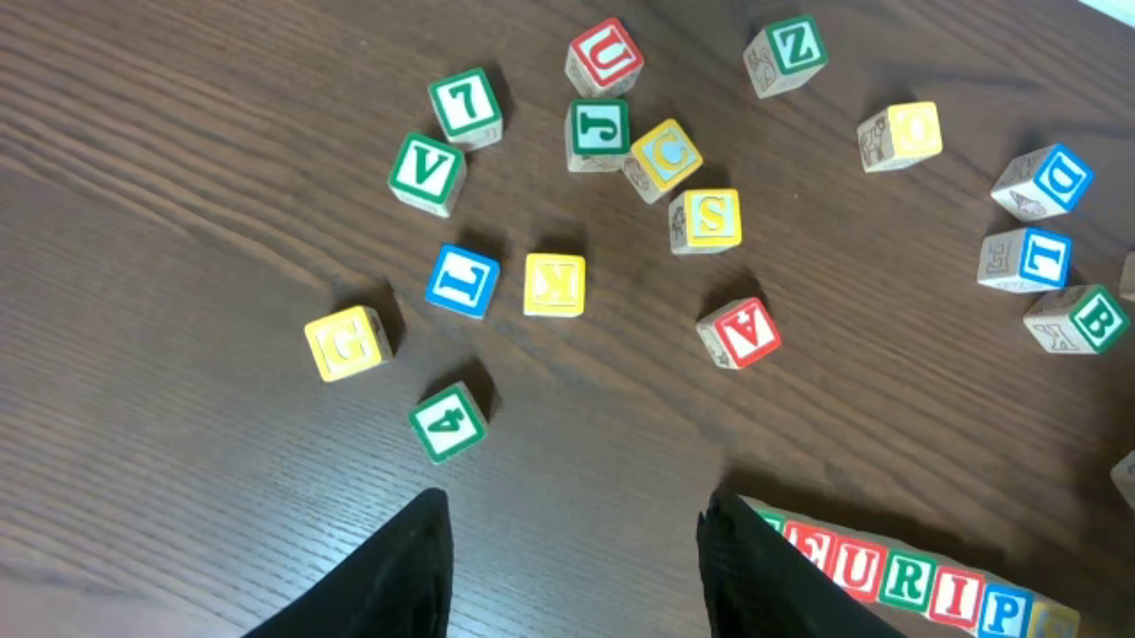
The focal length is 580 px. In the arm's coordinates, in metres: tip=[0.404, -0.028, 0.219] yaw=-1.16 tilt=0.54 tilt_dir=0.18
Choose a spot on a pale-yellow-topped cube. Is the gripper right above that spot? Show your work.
Pale-yellow-topped cube: at (348, 344)
Where the gripper would land: (513, 407)
Error right in the image ~ -0.082 m
Error up in the image ~ 0.032 m
Image right, in the arm's axes = (cos(yaw), sin(yaw)) = (cos(-1.16), sin(-1.16)) = (0.399, -0.917)
Image up, in the arm's axes = (-sin(yaw), cos(yaw)) = (0.917, 0.399)
Move = error right * image right + error up * image up = -0.082 * (0.399, -0.917) + 0.032 * (0.917, 0.399) = (-0.003, 0.088) m
Goal = tip + move = (0.404, -0.028) + (-0.003, 0.088) = (0.401, 0.060) m
Distance to move = sqrt((-0.003)**2 + 0.088**2) = 0.088 m
Lined up (within 0.02 m)? 0.088 >= 0.02, so no
